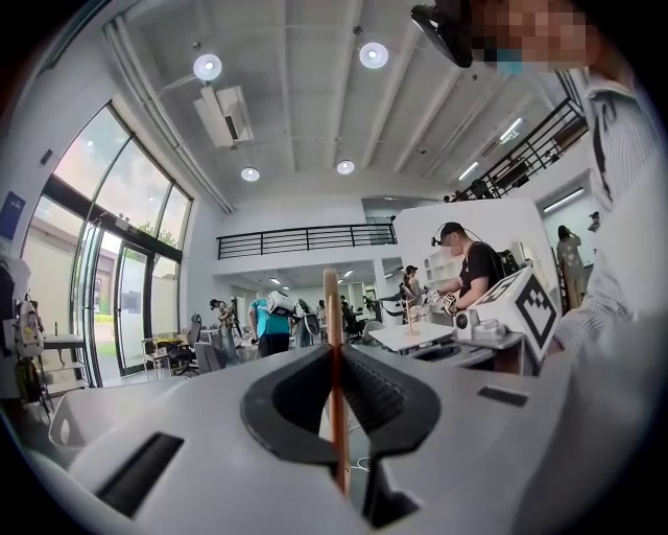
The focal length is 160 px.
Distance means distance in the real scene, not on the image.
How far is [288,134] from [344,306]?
5339 mm

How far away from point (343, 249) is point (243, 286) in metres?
4.778

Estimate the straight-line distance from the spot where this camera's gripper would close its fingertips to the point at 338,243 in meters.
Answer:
5.233

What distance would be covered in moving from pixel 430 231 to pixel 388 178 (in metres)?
4.000

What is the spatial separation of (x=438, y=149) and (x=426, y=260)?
515.5cm

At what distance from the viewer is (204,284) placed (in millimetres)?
3837

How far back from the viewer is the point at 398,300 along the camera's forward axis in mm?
3975

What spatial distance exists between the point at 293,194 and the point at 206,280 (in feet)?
13.673

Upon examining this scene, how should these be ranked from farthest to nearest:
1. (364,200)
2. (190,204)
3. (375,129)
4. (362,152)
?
(364,200)
(362,152)
(375,129)
(190,204)

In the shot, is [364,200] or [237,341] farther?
[364,200]

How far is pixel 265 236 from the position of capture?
500.4 cm

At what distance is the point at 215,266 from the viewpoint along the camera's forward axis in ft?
14.510

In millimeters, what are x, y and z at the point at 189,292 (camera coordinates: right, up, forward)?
(-3643, -626, 3180)

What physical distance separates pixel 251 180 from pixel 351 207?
356.3cm

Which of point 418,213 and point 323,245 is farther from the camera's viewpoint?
point 323,245

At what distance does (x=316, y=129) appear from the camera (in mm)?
4033

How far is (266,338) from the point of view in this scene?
1792mm

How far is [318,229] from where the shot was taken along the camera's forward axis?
5.267 meters

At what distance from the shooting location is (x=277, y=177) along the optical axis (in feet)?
18.070

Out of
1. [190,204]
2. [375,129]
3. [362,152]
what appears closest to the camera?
[190,204]

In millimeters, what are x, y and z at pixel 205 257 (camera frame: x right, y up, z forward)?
(-3837, 302, 3995)

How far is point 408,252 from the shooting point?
4612 millimetres

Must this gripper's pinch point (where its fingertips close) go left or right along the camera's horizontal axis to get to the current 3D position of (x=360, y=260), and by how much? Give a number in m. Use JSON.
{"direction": "right", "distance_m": 0.927}

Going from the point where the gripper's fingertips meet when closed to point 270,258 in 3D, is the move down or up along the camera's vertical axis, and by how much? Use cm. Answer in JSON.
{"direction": "up", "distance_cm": 33.5}

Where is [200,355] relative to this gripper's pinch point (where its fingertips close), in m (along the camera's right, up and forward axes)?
(-1.526, -0.968, 1.251)

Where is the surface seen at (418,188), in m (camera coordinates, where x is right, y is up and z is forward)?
(3.942, 3.639, 6.280)

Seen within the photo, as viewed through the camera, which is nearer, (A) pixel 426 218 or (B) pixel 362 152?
(A) pixel 426 218
